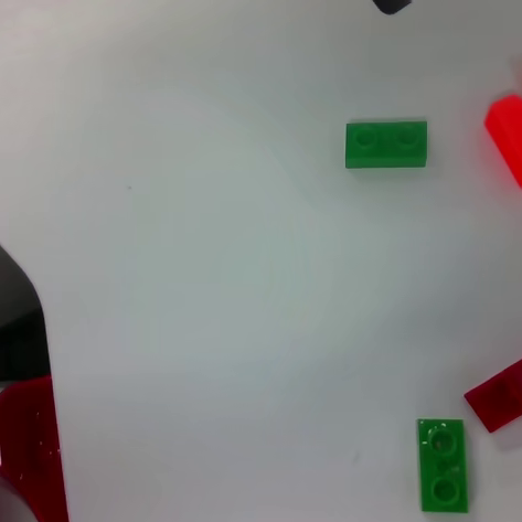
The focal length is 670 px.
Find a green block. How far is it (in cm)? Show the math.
Position in the image: (440, 436)
Edges: (419, 467), (465, 465)
Size in the image = sqrt((465 - 419)^2 + (467 - 465)^2) = 46 px
Real size ≈ 1.6 cm
Depth = focal length * real size / size in the image = 670 * 1.6 / 46 = 23.3 cm
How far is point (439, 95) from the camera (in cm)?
27.3
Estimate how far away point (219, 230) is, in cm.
27.4
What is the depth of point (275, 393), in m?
0.255
